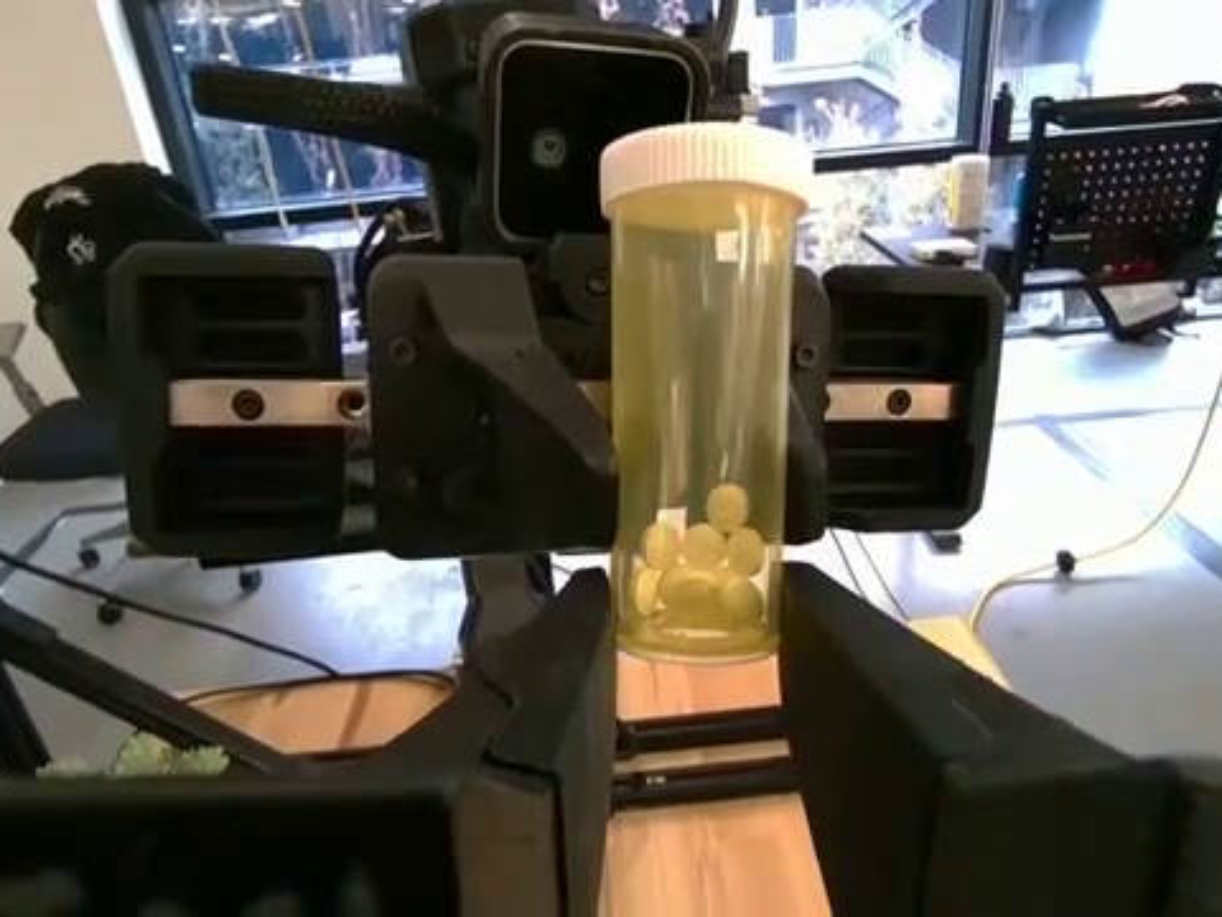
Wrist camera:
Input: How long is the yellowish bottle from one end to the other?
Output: 6.5 centimeters.
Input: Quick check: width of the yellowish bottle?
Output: 2.2 centimeters.
